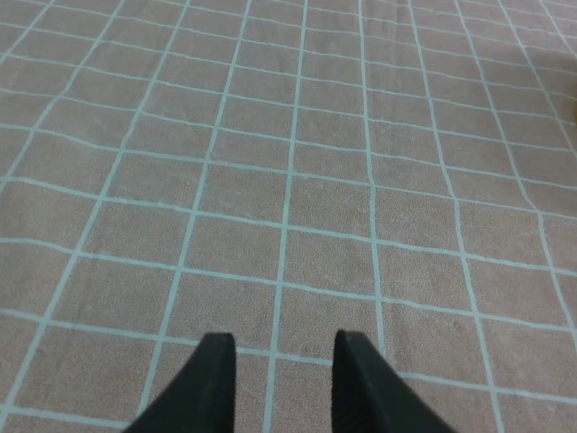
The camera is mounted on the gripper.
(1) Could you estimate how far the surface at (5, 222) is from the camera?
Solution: 27.9cm
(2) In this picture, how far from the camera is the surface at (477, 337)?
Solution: 28.1cm
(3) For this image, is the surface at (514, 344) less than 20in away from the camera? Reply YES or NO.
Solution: YES
